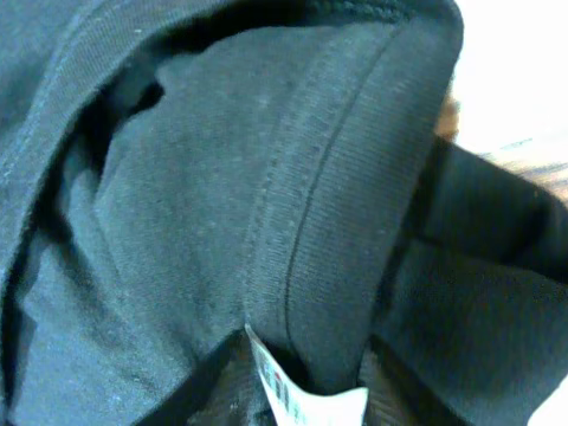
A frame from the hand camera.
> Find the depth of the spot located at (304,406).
8.1 centimetres
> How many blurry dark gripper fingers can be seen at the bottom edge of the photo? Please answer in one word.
Two
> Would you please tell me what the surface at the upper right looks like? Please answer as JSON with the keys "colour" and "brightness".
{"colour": "whitish with some brown", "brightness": "bright"}
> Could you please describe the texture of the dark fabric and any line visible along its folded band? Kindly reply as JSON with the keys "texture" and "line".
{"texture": "fine knit, slightly heathered", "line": "stitched seam"}
